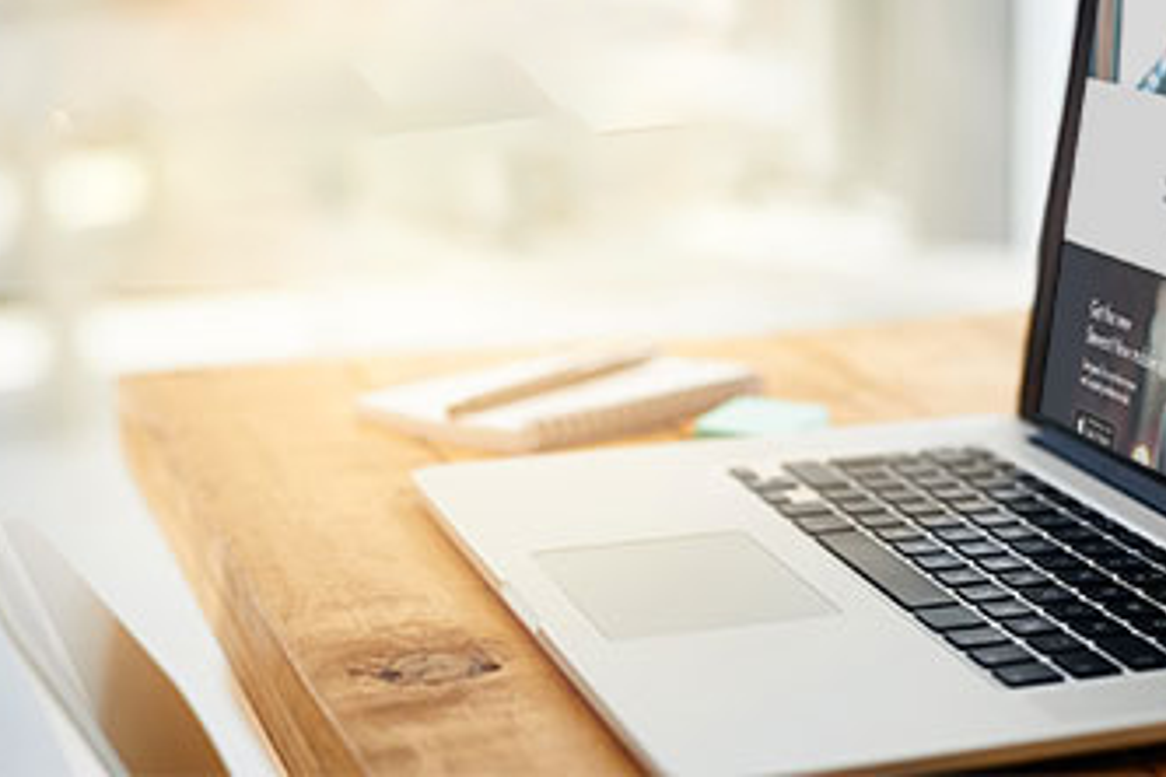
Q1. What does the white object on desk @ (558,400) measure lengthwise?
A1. About 0.2 metres

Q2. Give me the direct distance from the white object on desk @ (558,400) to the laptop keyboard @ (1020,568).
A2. About 0.4 metres

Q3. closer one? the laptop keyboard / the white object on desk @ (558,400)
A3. The laptop keyboard

